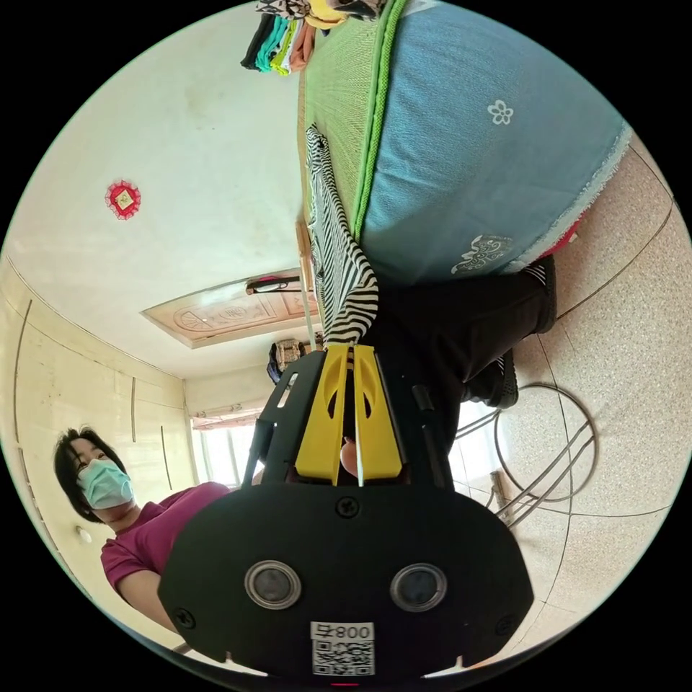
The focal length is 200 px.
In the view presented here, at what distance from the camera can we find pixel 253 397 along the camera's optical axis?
3.453 meters

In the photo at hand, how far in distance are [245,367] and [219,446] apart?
1777mm

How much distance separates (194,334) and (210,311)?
716 mm

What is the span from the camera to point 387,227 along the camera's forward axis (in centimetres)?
18.9

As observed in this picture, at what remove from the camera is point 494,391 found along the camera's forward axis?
487mm

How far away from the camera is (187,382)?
341.9 cm

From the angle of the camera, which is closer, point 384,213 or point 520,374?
point 384,213

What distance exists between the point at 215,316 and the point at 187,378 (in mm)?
2401

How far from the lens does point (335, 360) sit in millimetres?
104

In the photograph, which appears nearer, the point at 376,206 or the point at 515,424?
the point at 376,206

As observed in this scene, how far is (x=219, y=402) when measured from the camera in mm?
3372

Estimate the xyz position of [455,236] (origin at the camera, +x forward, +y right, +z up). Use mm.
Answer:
(187, 126, 131)

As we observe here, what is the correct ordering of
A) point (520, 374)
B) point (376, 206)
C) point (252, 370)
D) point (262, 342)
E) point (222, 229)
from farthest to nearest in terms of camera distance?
point (252, 370), point (262, 342), point (222, 229), point (520, 374), point (376, 206)

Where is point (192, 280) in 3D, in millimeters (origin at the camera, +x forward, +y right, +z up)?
(1449, -1399, 652)

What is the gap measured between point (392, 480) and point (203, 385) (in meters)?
4.492

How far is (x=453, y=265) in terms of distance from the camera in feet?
0.779

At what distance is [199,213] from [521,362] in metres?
1.864

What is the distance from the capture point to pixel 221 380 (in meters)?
3.502

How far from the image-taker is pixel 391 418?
3.00 inches

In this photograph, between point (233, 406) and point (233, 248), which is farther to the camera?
point (233, 406)

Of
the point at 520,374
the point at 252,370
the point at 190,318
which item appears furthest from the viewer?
the point at 252,370

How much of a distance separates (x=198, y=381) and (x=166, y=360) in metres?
0.979

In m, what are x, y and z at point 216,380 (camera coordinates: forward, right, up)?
(3.495, -2.564, -0.568)
